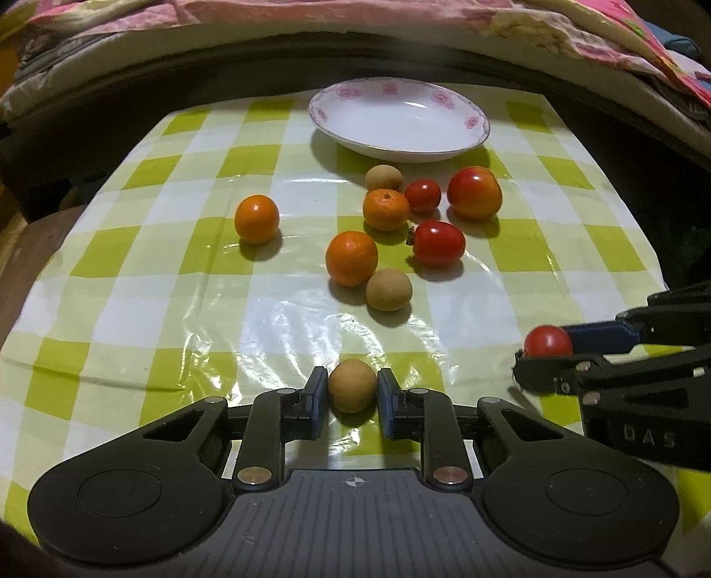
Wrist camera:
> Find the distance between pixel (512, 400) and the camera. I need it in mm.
165 mm.
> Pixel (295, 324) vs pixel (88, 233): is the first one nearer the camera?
Yes.
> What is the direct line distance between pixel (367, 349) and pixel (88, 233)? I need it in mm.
271 mm.
